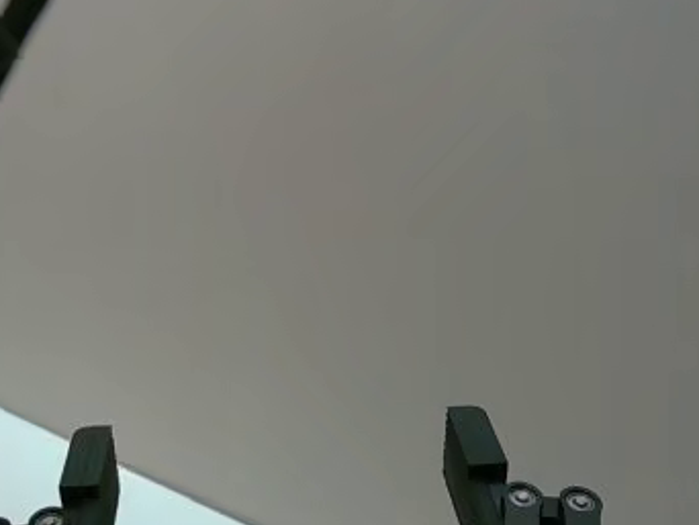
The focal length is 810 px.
Question: Roughly how far is the spot at pixel <246, 295> from the spot at pixel <473, 205> in the actual scene? Tell me briefly.
Answer: Around 6.3 inches.

Question: Let me know the depth of the spot at pixel <1, 376>. Tell me briefly.
Answer: Maybe 25.8 inches.

Question: Is the spot at pixel <121, 129> in front of the spot at pixel <493, 297>, as seen from the camera? Yes or no?
Answer: no

